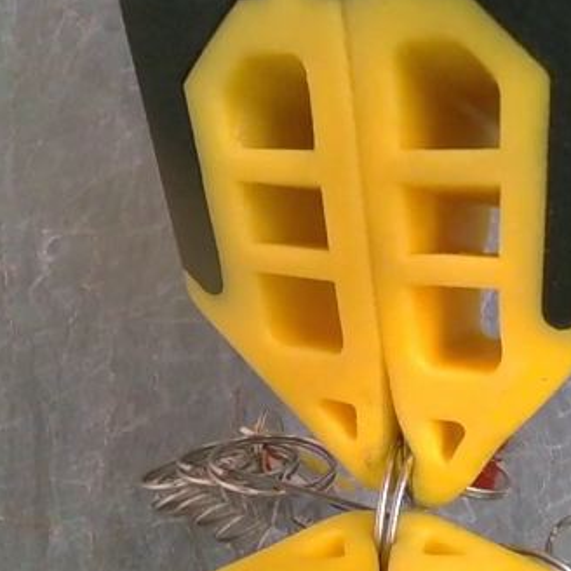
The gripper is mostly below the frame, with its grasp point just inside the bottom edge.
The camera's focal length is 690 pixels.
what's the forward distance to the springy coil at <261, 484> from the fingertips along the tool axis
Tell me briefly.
13.4 cm more.
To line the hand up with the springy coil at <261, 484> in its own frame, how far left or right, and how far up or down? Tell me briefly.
The gripper should go 4.6 cm left and 10.7 cm down.
